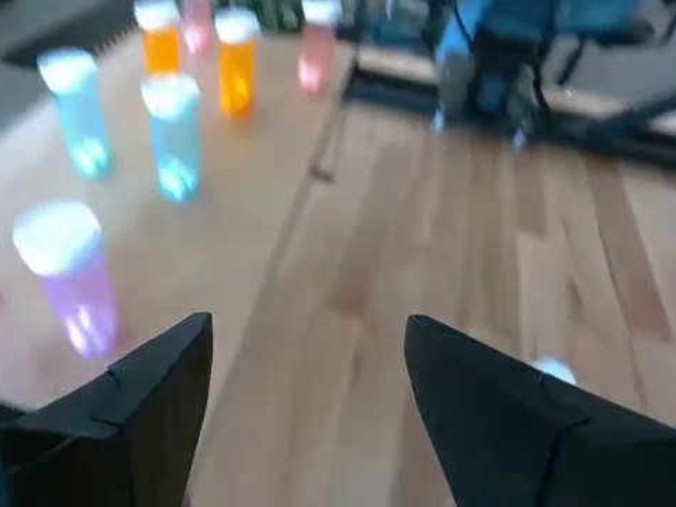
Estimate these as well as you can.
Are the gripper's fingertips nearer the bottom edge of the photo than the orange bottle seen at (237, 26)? Yes.
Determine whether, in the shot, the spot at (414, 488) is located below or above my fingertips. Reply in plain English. The spot at (414, 488) appears below the fingertips in the shot.
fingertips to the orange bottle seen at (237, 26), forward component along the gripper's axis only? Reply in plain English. The gripper's remaining advance to be level with the orange bottle seen at (237, 26) is 0.230 m.
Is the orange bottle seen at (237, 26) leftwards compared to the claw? Yes
